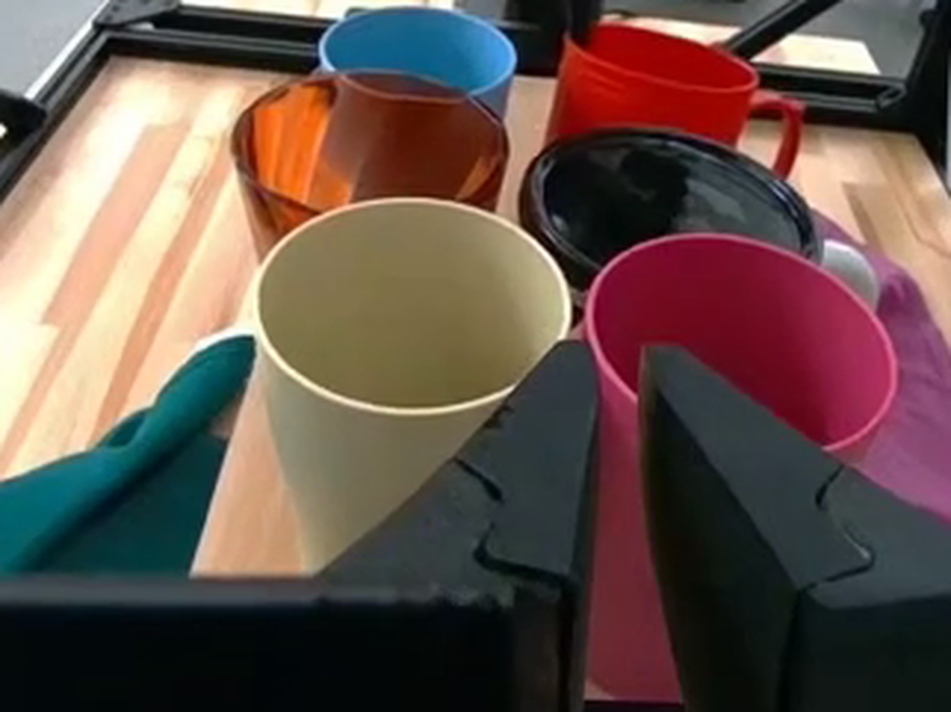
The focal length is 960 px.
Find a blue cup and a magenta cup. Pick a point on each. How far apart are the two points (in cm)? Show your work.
Blue cup: pixel (435, 42), depth ≈ 40.2 cm
Magenta cup: pixel (719, 293), depth ≈ 26.0 cm
Difference in the image plane ≈ 13.3 cm
Depth difference = 40.2 - 26.0 = 14.2 cm
Total distance = sqrt(difference in the image plane^2 + depth difference^2) = sqrt(13.3^2 + 14.2^2) = 19.5 cm
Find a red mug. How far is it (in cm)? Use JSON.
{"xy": [639, 81], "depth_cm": 38.0}
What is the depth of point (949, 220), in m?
0.78
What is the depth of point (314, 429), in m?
0.21
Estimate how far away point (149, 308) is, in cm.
59.4
